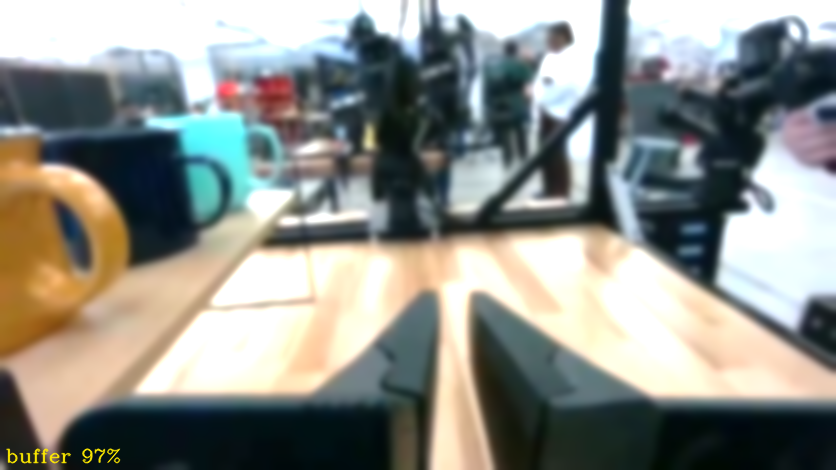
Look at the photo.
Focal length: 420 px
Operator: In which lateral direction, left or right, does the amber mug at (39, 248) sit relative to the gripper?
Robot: left
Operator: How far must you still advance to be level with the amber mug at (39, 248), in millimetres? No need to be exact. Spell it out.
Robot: eighty-nine millimetres
